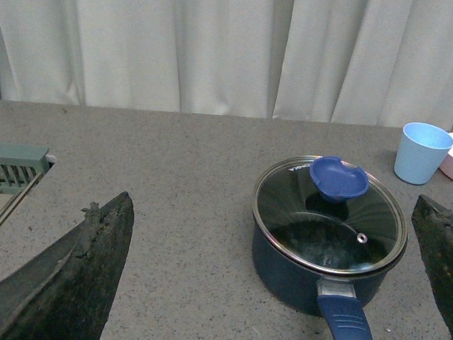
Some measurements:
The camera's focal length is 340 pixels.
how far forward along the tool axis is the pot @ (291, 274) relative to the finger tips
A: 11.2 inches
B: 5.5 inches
B
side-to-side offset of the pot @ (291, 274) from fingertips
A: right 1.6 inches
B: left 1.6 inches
A
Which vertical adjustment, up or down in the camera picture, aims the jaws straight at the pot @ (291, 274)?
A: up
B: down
B
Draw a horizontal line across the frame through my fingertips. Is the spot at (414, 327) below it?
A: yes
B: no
A
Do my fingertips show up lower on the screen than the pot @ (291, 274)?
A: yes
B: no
B
